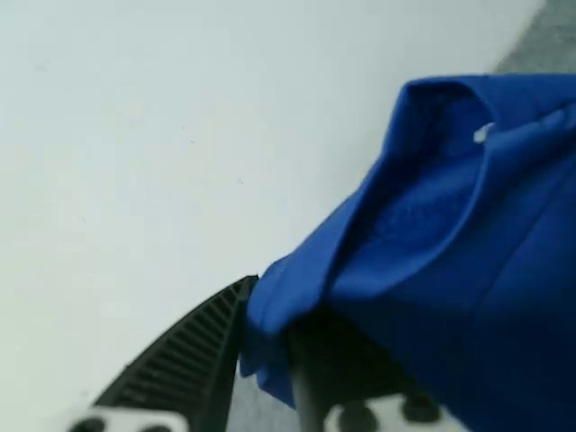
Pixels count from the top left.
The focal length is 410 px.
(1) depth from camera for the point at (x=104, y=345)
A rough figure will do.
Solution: 417mm or so.
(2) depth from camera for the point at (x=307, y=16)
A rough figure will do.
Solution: 375mm or so.
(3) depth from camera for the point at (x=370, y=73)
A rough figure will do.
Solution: 364mm or so.
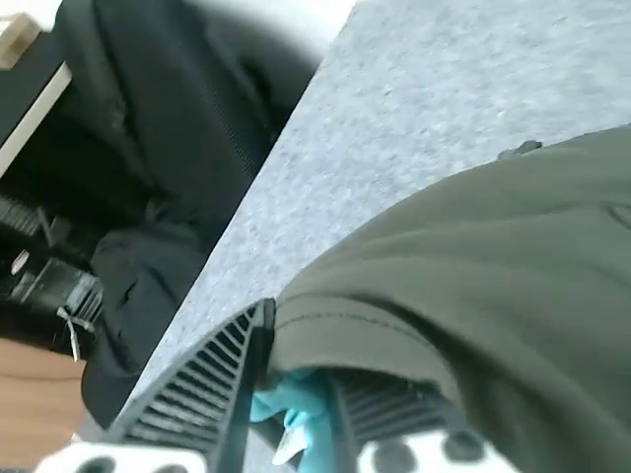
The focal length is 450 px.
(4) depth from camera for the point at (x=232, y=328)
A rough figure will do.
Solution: 112mm or so.
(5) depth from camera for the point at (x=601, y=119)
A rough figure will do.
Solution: 273mm or so.
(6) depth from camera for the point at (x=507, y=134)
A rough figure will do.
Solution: 292mm or so.
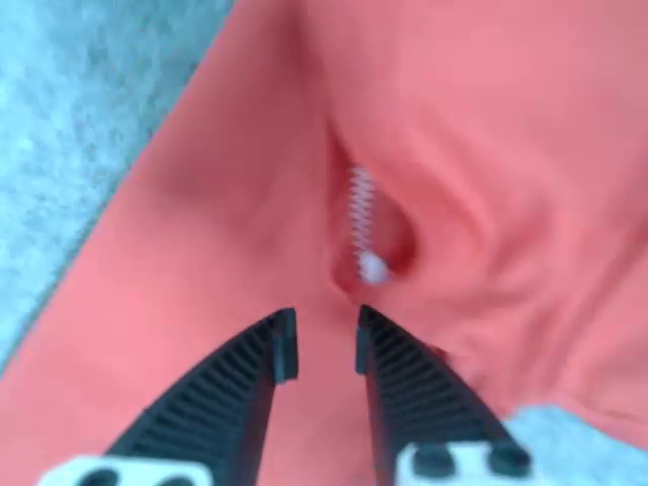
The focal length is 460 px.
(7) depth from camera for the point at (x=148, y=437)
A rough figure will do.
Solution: 84mm or so.
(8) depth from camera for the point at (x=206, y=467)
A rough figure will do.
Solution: 79mm or so.
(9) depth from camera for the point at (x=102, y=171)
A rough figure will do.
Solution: 157mm or so.
